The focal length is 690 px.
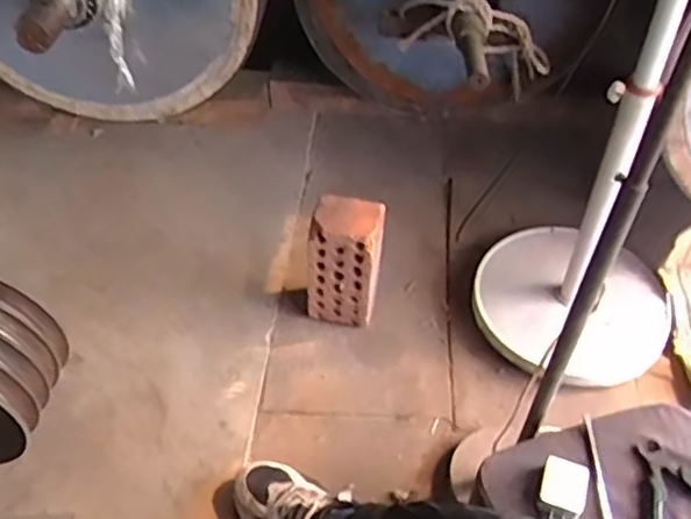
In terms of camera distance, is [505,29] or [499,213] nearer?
[505,29]

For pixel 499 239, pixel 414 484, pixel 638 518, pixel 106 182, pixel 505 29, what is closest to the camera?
pixel 638 518

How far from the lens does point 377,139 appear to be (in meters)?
1.41

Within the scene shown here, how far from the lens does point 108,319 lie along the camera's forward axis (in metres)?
1.13

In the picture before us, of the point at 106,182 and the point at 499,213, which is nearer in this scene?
the point at 499,213

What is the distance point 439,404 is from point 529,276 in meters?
0.28

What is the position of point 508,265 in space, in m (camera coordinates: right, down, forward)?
(0.275, 0.011, 1.162)

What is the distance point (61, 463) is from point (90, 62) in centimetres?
69.8

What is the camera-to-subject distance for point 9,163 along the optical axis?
55.59 inches

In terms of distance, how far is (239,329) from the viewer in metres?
1.14

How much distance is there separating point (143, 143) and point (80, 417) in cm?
62.0

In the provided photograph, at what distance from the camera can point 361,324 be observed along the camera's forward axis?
1133 mm

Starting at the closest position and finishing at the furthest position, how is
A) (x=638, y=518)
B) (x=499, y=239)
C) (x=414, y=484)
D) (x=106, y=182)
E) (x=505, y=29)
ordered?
(x=638, y=518), (x=414, y=484), (x=505, y=29), (x=499, y=239), (x=106, y=182)

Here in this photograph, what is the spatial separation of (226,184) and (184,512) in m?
0.67

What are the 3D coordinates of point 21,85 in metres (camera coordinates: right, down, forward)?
(-0.620, -0.333, 1.318)

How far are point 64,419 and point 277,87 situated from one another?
789mm

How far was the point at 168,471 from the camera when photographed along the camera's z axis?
0.98m

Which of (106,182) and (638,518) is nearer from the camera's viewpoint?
(638,518)

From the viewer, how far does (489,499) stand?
2.449 ft

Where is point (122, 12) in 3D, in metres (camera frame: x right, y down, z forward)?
(-0.380, -0.422, 1.176)

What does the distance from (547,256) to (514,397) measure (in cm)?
26.4

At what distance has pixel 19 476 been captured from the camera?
955 millimetres

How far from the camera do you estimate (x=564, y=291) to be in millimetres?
1147
